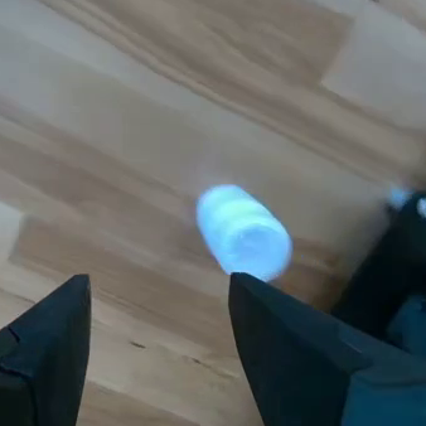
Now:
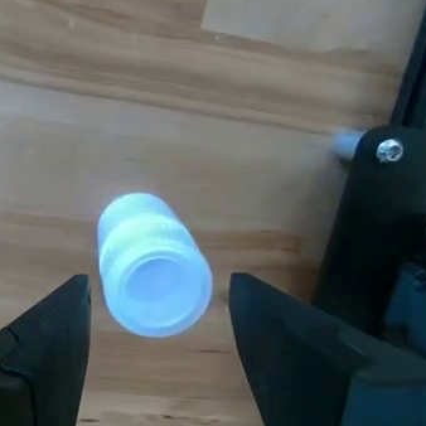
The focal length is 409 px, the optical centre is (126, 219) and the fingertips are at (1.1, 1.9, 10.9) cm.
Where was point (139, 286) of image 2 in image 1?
[243, 244]
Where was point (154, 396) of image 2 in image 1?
[193, 342]
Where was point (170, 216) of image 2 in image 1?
[258, 208]
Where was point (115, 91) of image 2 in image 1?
[243, 109]
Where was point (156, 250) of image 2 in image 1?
[259, 224]
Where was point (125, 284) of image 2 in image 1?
[233, 241]
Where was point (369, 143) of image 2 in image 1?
[414, 201]
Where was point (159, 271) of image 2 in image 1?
[258, 238]
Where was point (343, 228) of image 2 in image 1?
[376, 256]
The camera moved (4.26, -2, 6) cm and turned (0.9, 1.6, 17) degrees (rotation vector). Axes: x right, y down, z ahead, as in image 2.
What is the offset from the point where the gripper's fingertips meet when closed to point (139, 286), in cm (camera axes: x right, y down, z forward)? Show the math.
Same point in image 1: (243, 244)
Lens distortion: small
With the camera's turn undone = (243, 244) rotated by (-0.9, -1.6, -17) degrees = (234, 217)
Shift in x = 234 − 139 = 95 px
Pixels from centre = 234 − 126 = 108 px
Depth = (focal length × move right − pixels from centre × move ahead) ÷ shift = (409 × 4.26 − 108 × 6) ÷ 95 = (1742.34 − 648) ÷ 95 = 1094.34 ÷ 95 = 11.5 cm
Right of the camera = (x − centre x) × depth ÷ focal length = (139 − 126) × 11.5 ÷ 409 = 0.4 cm
Down from the camera = (y − centre y) × depth ÷ focal length = (286 − 219) × 11.5 ÷ 409 = 1.9 cm
From the fingertips = (right, down, depth) − fingertips = (0.4, 1.9, 11.5) − (1.1, 1.9, 10.9) = (-0.7, 0.0, 0.6) cm
Between the fingers? maybe
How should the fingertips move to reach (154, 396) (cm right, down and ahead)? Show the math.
Same point in image 1: (193, 342)
Lens distortion: small
With the camera's turn undone = (193, 342) rotated by (-0.9, -1.6, -17) degrees = (216, 325)
Shift in y = 325 − 396 = -71 px
Pixels from centre = 325 − 219 = 106 px
Depth = (focal length × move down − pixels from centre × move ahead) ÷ shift = (409 × (-2) − 106 × 6) ÷ (-71) = (-818 − 636) ÷ (-71) = -1454 ÷ (-71) = 20.5 cm
Right of the camera = (x − centre x) × depth ÷ focal length = (154 − 126) × 20.5 ÷ 409 = 1.4 cm
Down from the camera = (y − centre y) × depth ÷ focal length = (396 − 219) × 20.5 ÷ 409 = 8.9 cm
From the fingertips = (right, down, depth) − fingertips = (1.4, 8.9, 20.5) − (1.1, 1.9, 10.9) = (0.3, 7.0, 9.6) cm
Between the fingers? no
